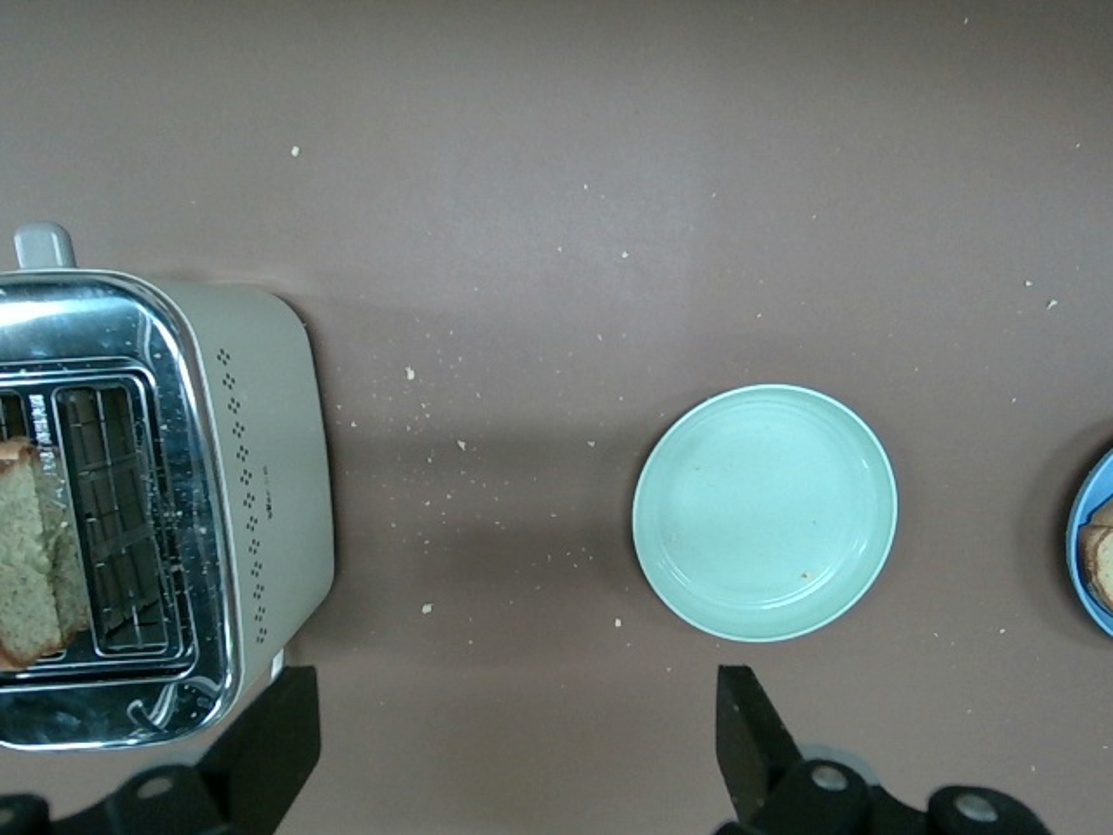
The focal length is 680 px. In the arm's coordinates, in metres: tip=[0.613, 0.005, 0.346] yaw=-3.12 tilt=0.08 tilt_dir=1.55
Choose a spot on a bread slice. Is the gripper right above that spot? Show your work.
Bread slice: pixel (44, 601)
Going straight down, the gripper lands at: (550, 427)
Error right in the picture ≈ -0.245 m
Error up in the picture ≈ -0.048 m
Picture right, in the arm's axes = (cos(yaw), sin(yaw)) = (cos(-3.12), sin(-3.12)) = (-1.000, -0.022)
Picture up, in the arm's axes = (-sin(yaw), cos(yaw)) = (0.022, -1.000)
Move = error right × picture right + error up × picture up = -0.245 × (-1.000, -0.022) + (-0.048) × (0.022, -1.000) = (0.244, 0.053) m
Target = tip + move = (0.613, 0.005) + (0.244, 0.053) = (0.857, 0.058) m
Distance to move = √(0.244² + 0.053²) = 0.250 m
Lined up (within 0.02 m)? 0.250 ≥ 0.02, so no
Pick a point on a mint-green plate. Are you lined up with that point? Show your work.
Mint-green plate: pixel (767, 491)
Going straight down, the gripper lands at: (550, 427)
Error right in the picture ≈ 0.166 m
Error up in the picture ≈ -0.053 m
Picture right, in the arm's axes = (cos(yaw), sin(yaw)) = (cos(-3.12), sin(-3.12)) = (-1.000, -0.022)
Picture up, in the arm's axes = (-sin(yaw), cos(yaw)) = (0.022, -1.000)
Move = error right × picture right + error up × picture up = 0.166 × (-1.000, -0.022) + (-0.053) × (0.022, -1.000) = (-0.167, 0.049) m
Target = tip + move = (0.613, 0.005) + (-0.167, 0.049) = (0.446, 0.054) m
Distance to move = √((-0.167)² + 0.049²) = 0.174 m
Lined up (within 0.02 m)? 0.174 ≥ 0.02, so no
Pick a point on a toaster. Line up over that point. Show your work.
Toaster: pixel (167, 395)
Going straight down, the gripper lands at: (550, 427)
Error right in the picture ≈ -0.179 m
Error up in the picture ≈ 0.052 m
Picture right, in the arm's axes = (cos(yaw), sin(yaw)) = (cos(-3.12), sin(-3.12)) = (-1.000, -0.022)
Picture up, in the arm's axes = (-sin(yaw), cos(yaw)) = (0.022, -1.000)
Move = error right × picture right + error up × picture up = -0.179 × (-1.000, -0.022) + 0.052 × (0.022, -1.000) = (0.180, -0.048) m
Target = tip + move = (0.613, 0.005) + (0.180, -0.048) = (0.793, -0.043) m
Distance to move = √(0.180² + (-0.048)²) = 0.186 m
Lined up to begin with (within 0.02 m)? 0.186 ≥ 0.02, so no
